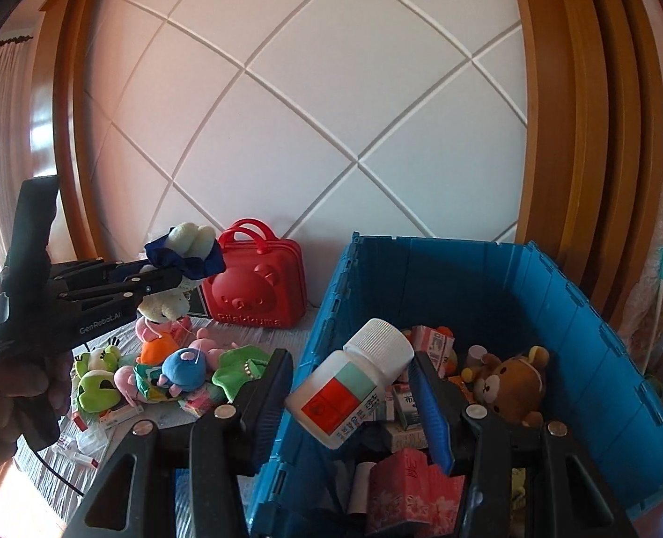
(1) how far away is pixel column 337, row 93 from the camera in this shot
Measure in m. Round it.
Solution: I'd say 0.64 m.
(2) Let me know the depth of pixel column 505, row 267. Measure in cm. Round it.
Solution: About 57 cm.
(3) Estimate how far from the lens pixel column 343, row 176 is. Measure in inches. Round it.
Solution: It's roughly 29 in from the lens.
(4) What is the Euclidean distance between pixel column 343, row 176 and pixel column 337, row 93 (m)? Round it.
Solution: approx 0.23 m
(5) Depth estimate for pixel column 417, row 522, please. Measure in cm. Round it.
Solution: Roughly 23 cm from the viewpoint.
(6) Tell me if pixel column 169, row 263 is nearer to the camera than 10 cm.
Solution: No.
